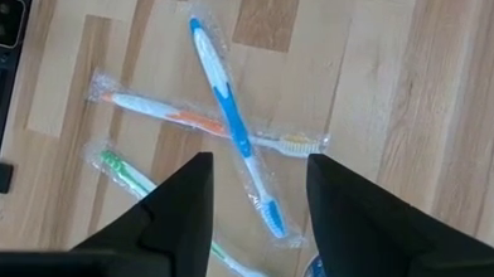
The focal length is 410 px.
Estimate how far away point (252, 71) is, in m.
0.332
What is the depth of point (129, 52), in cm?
34.9
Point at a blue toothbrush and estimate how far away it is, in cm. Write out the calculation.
Pixel: (267, 205)
Endpoints: (193, 17), (280, 237)
Span in pixels = √((280 - 193)² + (237 - 17)²) = 237 px
True span ≈ 19.2 cm
Distance = focal length × true span / span in pixels = 410 × 19.2 / 237 = 33.2 cm
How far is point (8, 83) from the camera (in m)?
0.366
